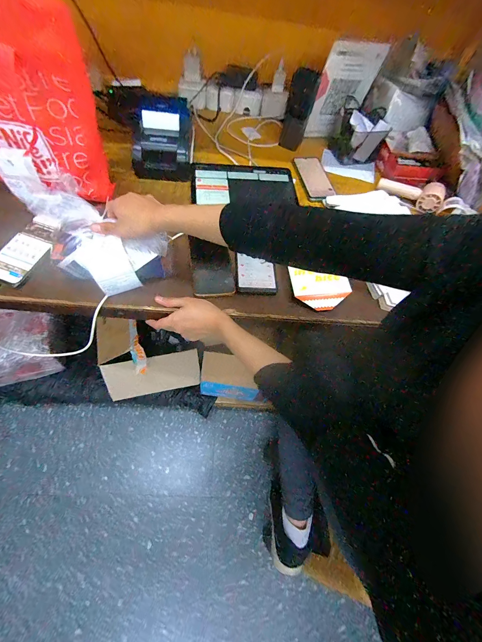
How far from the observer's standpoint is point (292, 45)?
0.790 m

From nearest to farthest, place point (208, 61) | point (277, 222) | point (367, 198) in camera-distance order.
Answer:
point (277, 222) < point (367, 198) < point (208, 61)

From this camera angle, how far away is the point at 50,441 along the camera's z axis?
1071 mm

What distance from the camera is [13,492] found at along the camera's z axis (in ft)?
3.227

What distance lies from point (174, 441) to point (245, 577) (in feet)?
1.738

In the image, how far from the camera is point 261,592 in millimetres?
895

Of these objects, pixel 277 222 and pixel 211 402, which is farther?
pixel 211 402

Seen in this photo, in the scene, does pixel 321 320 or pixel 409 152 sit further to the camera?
pixel 409 152

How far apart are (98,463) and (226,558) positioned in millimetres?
597

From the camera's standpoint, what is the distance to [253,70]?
801 millimetres

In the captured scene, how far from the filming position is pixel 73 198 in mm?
424

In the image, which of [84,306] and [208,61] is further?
[208,61]

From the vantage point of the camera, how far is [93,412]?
3.652ft

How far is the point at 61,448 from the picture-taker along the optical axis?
3.469ft

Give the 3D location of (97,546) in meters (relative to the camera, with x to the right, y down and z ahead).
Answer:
(-0.521, 0.813, 0.911)

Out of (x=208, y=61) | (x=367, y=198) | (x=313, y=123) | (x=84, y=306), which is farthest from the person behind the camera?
(x=208, y=61)

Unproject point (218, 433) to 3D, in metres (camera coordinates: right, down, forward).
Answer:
(-0.099, 0.489, 1.133)

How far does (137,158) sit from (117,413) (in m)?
0.960

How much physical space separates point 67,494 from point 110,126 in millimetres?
1208

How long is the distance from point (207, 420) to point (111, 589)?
0.640m

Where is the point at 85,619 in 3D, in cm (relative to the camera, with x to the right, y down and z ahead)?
(-51.2, 98.2, 81.8)

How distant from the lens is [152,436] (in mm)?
1113

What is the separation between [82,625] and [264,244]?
130.5 centimetres
